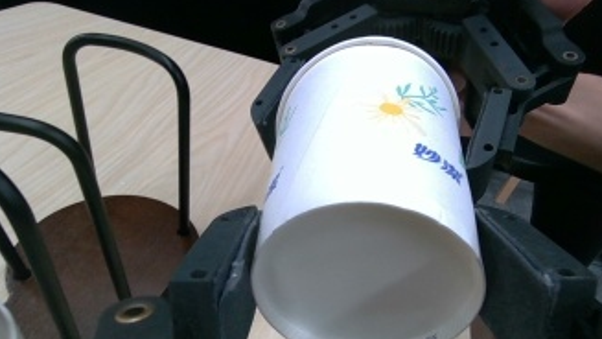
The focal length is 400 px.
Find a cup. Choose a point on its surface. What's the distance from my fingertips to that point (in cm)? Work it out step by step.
Where the fingertips would meet: pixel (360, 236), depth ≈ 11.4 cm
Cup: pixel (370, 279), depth ≈ 8.1 cm
Ahead = object depth - fingertip depth = 8.1 - 11.4 = -3.3 cm
Right of the fingertips ≈ -0.1 cm
Down from the fingertips ≈ 0.7 cm
Distance = √(ahead² + right² + down²) = √((-3.3)² + (-0.1)² + 0.7²) = 3.4 cm
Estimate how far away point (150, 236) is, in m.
0.26
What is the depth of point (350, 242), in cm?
7.6
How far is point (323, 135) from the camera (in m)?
0.09
